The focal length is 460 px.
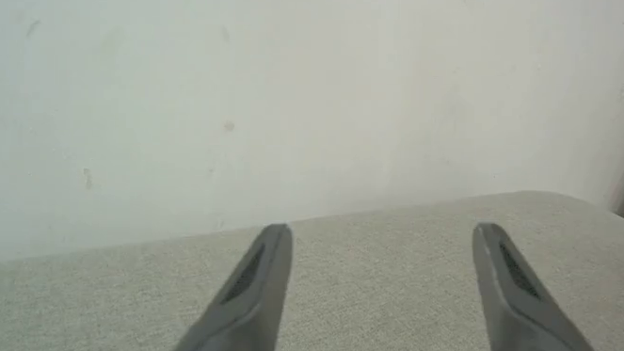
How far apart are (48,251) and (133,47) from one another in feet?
0.657

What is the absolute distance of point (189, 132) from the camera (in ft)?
1.554

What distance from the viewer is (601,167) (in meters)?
0.848

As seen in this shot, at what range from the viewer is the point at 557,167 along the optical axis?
77.8 centimetres

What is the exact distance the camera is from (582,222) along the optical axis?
44.7cm

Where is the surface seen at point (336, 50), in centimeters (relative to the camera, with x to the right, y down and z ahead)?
(2.7, -13.3, 50.3)

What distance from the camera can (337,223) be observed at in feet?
1.275

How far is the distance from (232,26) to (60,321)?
0.297m

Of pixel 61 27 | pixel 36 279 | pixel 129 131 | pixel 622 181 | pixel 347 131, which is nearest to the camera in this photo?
pixel 36 279

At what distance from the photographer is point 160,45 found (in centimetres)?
43.3

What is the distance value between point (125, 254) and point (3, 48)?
197 millimetres

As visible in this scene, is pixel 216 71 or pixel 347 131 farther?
pixel 347 131

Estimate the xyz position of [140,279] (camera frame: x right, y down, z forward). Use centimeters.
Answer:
(-9.8, 6.0, 28.6)

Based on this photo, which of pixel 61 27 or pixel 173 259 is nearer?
pixel 173 259

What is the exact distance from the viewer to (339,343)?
237 millimetres

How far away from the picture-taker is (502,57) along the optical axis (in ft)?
2.004

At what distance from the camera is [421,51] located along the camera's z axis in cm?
55.0

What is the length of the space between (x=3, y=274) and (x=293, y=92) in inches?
11.86

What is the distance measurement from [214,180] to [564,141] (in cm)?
60.0

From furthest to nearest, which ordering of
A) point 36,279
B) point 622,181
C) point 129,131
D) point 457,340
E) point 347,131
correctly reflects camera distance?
point 622,181
point 347,131
point 129,131
point 36,279
point 457,340

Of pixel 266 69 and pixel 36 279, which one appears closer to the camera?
pixel 36 279

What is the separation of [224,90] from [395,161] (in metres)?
0.239

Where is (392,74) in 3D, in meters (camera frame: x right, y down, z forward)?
(0.096, -0.120, 0.547)
